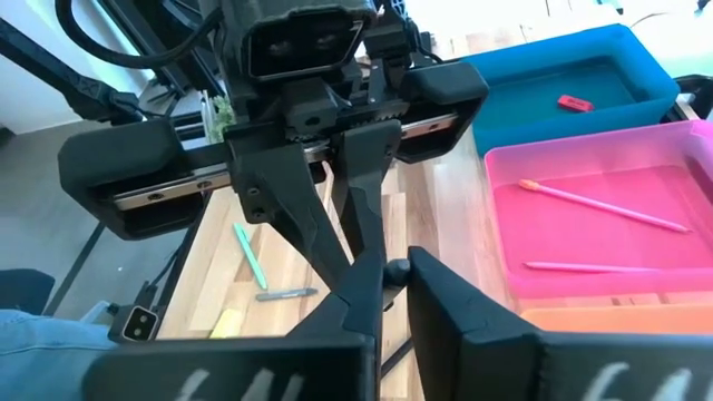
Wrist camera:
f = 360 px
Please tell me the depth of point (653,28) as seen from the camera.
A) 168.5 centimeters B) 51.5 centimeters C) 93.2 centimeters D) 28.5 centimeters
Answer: A
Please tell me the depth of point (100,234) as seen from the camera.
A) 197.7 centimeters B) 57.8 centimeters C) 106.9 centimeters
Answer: A
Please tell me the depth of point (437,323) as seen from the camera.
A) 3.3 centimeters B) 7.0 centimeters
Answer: B
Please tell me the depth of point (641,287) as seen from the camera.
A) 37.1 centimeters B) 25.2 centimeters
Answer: A
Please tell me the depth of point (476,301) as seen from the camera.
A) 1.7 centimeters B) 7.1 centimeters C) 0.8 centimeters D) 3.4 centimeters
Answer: B
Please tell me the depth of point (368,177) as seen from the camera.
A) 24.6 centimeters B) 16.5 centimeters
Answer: B
